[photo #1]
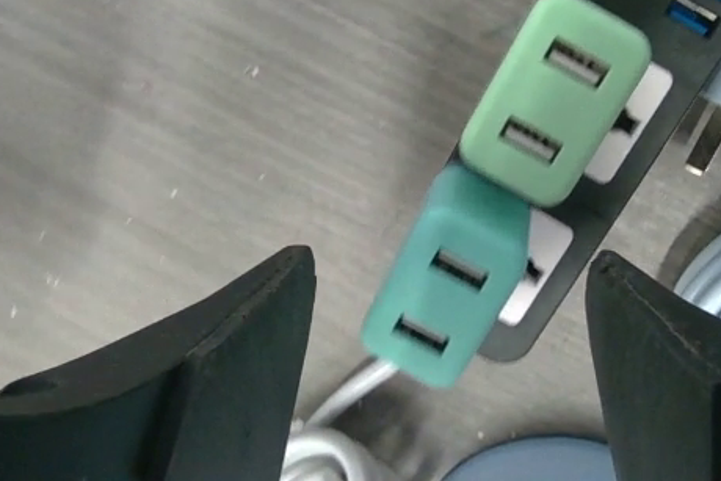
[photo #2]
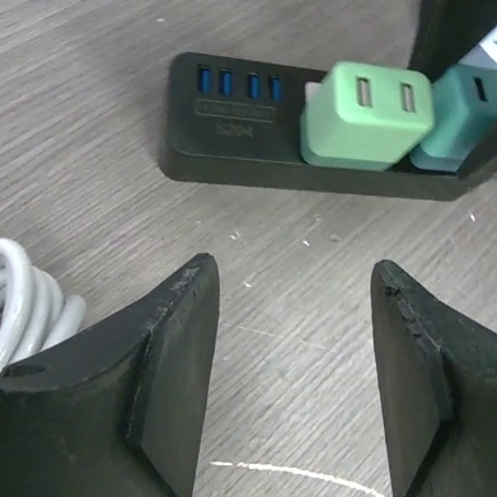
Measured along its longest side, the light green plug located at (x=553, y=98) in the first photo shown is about 1.6 inches.
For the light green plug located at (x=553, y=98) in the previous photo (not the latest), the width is 1.0 inches.
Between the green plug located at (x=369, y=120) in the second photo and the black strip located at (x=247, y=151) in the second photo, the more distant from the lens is the black strip.
